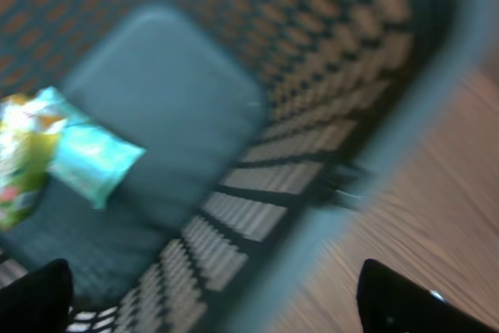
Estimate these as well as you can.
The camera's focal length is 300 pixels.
jaw tips to the green wipes pack at pixel (95, 158) forward along the gripper's pointing direction: 9.9 inches.
TCP lateral offset to the green wipes pack at pixel (95, 158): Left by 5.3 inches.
